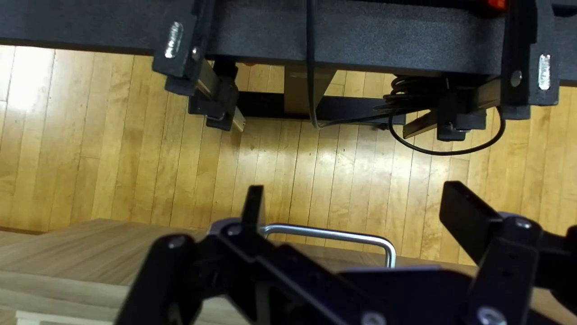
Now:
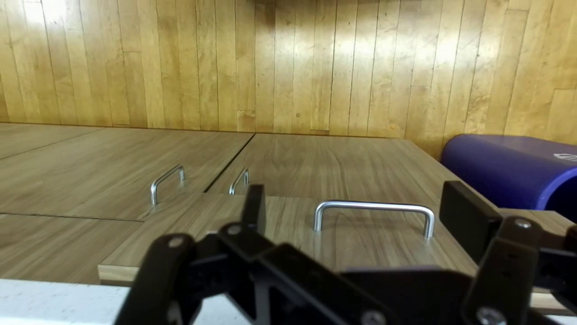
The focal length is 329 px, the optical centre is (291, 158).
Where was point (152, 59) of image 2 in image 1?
[109, 167]
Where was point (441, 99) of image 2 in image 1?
[395, 233]
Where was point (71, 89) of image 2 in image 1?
[12, 188]
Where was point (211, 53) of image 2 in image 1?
[172, 168]
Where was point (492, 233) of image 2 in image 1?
on the gripper
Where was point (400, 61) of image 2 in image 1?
[356, 193]
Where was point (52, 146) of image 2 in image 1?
out of view
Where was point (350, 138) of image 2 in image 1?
hidden
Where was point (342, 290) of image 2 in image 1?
on the gripper
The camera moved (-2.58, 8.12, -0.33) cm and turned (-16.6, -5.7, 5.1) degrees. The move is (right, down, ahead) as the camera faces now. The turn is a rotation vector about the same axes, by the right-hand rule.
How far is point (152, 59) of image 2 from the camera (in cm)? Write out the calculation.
In image 1: (109, 167)
Lens distortion: small
With the camera's turn undone = (109, 167) rotated by (16.6, 5.7, -5.1) degrees = (143, 86)
Disparity in y = 86 - 59 = 27 px
Pixels from centre = 86 - 158 = -72 px
Depth = (focal length * move down - pixels from centre * move ahead) / disparity = (329 * 8.12 - (-72) * (-0.33)) / 27 = (2671.48 - 23.76) / 27 = 2647.72 / 27 = 98.1 cm
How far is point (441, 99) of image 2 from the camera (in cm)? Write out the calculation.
In image 1: (395, 233)
Lens distortion: small
With the camera's turn undone = (395, 233) rotated by (16.6, 5.7, -5.1) degrees = (432, 126)
Disparity in y = 126 - 99 = 27 px
Pixels from centre = 126 - 158 = -32 px
Depth = (focal length * move down - pixels from centre * move ahead) / disparity = (329 * 8.12 - (-32) * (-0.33)) / 27 = (2671.48 - 10.56) / 27 = 2660.92 / 27 = 98.6 cm
